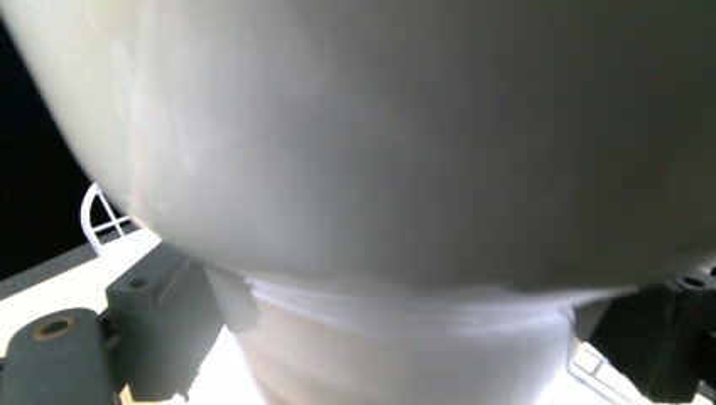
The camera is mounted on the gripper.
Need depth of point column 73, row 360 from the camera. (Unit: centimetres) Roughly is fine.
6 cm
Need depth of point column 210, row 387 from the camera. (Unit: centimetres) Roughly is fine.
36 cm
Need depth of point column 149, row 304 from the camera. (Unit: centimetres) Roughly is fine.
6 cm
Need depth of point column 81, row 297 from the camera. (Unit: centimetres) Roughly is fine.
48 cm
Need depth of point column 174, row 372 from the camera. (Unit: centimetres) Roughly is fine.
7 cm
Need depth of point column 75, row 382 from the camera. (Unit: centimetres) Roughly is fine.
5 cm
